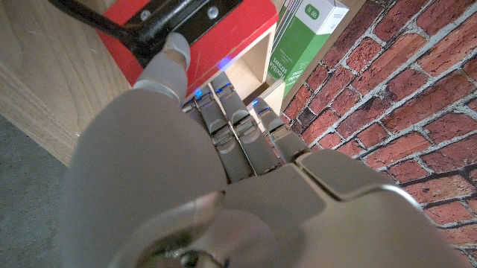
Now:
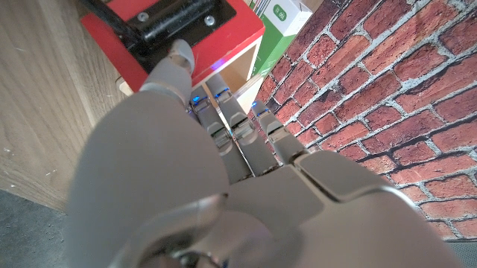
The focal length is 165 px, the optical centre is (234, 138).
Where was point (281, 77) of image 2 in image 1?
[317, 85]
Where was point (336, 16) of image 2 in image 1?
[381, 16]
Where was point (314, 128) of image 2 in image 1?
[357, 140]
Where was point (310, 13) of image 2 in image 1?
[346, 9]
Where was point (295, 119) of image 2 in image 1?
[333, 130]
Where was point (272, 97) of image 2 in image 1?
[307, 107]
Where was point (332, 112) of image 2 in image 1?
[379, 121]
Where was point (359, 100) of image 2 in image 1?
[415, 107]
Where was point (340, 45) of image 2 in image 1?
[387, 46]
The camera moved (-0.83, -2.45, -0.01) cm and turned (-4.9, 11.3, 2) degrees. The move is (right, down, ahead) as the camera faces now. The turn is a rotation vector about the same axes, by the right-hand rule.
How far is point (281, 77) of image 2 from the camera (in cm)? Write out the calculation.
In image 1: (317, 85)
Lens distortion: small
Without the rotation = (317, 85) rotated by (4.9, -11.3, -2) degrees = (279, 71)
Shift in y = 71 - 77 = -6 px, too small to triangulate
Depth by eye ≈ 69.0 cm
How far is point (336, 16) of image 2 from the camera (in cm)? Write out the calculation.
In image 1: (381, 16)
Lens distortion: small, but non-square pixels can throw off triangulation
Depth by eye ≈ 49.9 cm
